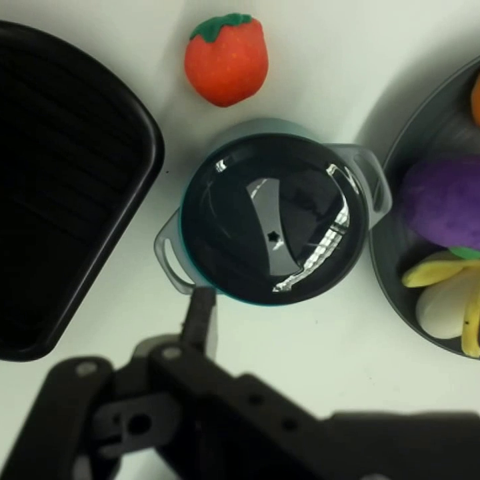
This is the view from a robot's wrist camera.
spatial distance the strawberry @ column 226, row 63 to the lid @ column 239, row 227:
0.100 meters
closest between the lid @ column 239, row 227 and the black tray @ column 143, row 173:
the lid
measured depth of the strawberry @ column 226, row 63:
0.298 meters
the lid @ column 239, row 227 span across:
0.112 meters
